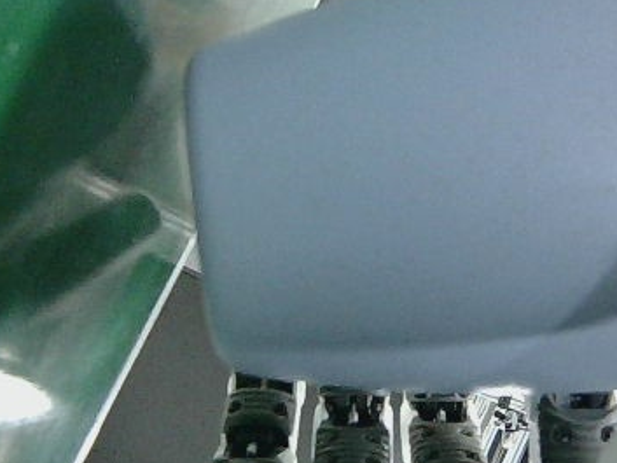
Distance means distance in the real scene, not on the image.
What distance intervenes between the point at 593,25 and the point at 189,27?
0.244 ft

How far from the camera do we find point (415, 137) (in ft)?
0.335

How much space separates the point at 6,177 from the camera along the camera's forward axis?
11.1 cm

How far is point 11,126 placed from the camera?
10.6 cm

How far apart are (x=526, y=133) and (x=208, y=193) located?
1.74 inches

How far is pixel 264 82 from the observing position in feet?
0.368

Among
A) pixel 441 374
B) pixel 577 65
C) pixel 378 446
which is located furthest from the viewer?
pixel 378 446

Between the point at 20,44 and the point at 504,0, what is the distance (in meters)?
0.059

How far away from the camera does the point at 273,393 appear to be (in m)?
0.183

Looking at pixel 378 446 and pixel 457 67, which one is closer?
pixel 457 67

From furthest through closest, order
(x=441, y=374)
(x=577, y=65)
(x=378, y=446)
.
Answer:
(x=378, y=446) > (x=441, y=374) > (x=577, y=65)

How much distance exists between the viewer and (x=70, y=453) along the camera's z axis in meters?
0.207

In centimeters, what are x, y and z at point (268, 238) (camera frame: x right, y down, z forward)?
(-0.5, 0.1, 11.3)

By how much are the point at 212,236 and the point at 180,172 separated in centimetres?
7.0

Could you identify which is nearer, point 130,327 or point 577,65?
point 577,65

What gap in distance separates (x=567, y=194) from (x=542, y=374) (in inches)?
1.36

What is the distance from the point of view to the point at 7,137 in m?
0.106

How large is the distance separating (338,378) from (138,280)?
0.254 ft

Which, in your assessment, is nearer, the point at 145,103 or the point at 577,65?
the point at 577,65

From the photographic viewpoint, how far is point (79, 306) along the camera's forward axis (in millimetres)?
163

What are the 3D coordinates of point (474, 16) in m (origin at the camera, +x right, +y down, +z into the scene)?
(0.021, -0.028, 0.104)

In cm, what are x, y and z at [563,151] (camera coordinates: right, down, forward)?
(3.1, -1.0, 9.7)

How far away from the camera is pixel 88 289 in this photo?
0.162 meters
